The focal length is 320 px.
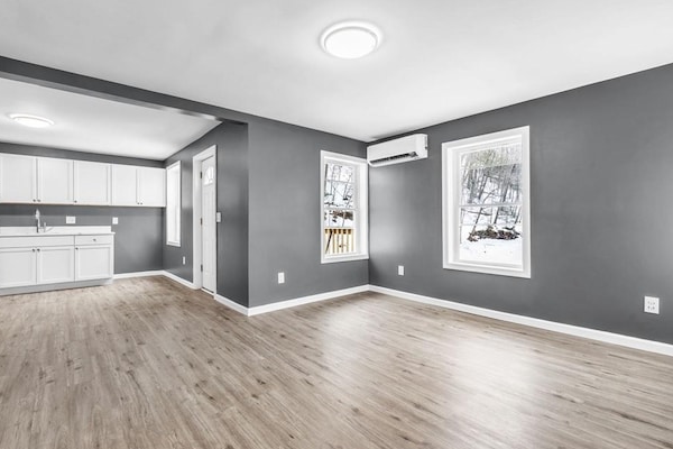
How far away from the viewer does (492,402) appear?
1.98 m

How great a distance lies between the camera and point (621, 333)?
2.86 meters

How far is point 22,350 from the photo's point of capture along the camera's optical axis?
2.74 m

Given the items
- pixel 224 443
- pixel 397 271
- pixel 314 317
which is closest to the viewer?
pixel 224 443

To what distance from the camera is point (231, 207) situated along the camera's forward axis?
4.16m

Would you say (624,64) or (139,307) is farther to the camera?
(139,307)

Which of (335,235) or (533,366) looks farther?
(335,235)

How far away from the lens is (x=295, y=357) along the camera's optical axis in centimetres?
265

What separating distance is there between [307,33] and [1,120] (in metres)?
4.49

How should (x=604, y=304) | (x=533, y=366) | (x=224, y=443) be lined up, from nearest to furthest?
(x=224, y=443) → (x=533, y=366) → (x=604, y=304)

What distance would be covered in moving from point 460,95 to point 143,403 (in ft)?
11.9

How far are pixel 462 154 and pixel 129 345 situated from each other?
413 cm

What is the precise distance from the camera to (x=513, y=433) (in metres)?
1.69

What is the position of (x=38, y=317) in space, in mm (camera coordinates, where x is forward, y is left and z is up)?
(3723, 3459, -1071)

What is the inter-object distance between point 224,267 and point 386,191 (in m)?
2.55

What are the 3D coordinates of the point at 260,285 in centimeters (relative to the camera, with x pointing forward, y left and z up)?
(390, 92, -74)

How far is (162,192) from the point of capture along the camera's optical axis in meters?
6.50

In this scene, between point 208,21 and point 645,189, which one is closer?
point 208,21

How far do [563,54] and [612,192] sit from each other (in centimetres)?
132

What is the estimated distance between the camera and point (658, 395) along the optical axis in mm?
2048

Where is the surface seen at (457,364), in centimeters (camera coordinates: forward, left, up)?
(251, -93, -107)

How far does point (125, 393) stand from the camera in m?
2.08

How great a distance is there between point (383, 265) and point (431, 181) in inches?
57.9
